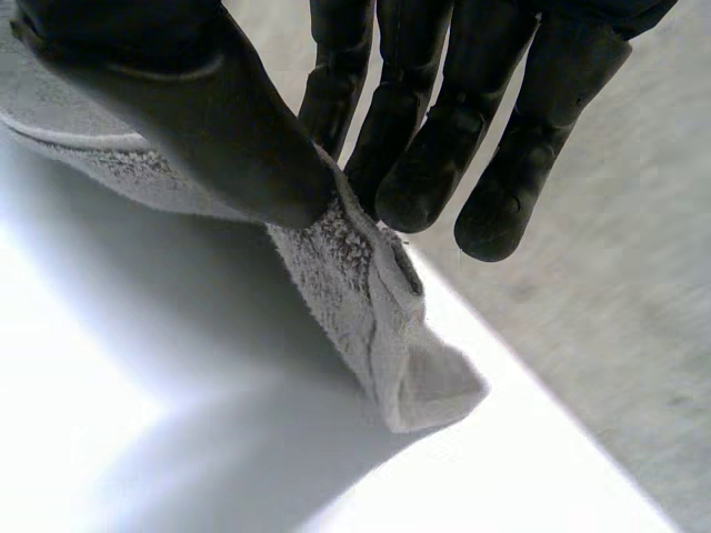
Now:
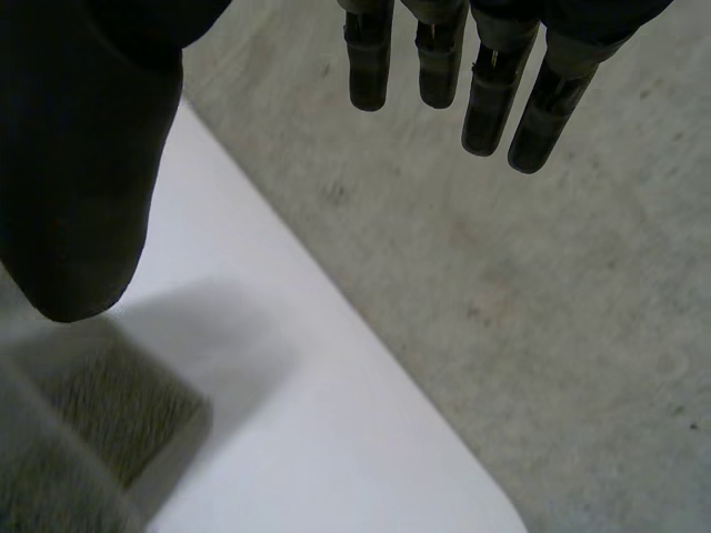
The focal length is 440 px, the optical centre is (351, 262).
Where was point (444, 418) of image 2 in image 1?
[658, 508]
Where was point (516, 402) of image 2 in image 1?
out of view
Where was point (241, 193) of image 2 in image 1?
[441, 296]
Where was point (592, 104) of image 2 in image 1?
out of view
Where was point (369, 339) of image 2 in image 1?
[566, 422]
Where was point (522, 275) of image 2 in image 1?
out of view
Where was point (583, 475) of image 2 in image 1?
out of view
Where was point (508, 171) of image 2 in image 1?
[699, 262]
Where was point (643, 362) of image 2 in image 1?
out of view
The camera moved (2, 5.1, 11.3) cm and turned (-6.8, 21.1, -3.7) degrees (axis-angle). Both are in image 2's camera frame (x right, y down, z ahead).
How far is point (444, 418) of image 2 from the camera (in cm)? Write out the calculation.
In image 1: (658, 508)
Lens distortion: small
Corrected for the turn = (658, 508) rotated by (6.8, -21.1, 3.7) degrees = (439, 424)
Disparity in y = 424 - 418 = 6 px, too small to triangulate
Estimated depth ≈ 51.2 cm
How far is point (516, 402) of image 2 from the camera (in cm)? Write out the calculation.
In image 1: out of view, so can't triangulate
Estimated depth ≈ 49.0 cm
